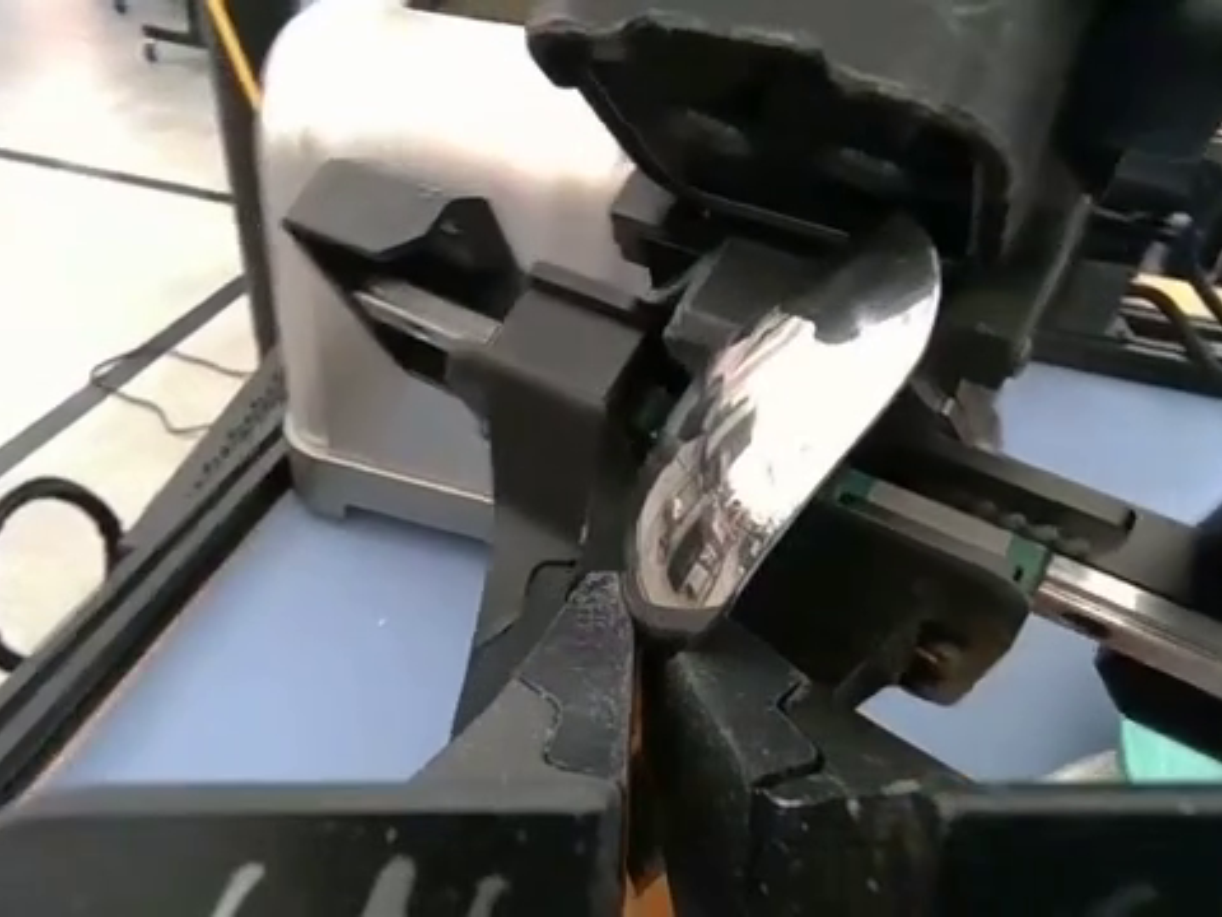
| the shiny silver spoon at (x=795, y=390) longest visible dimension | 5.3 centimeters |
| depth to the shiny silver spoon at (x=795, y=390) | 9.0 centimeters |
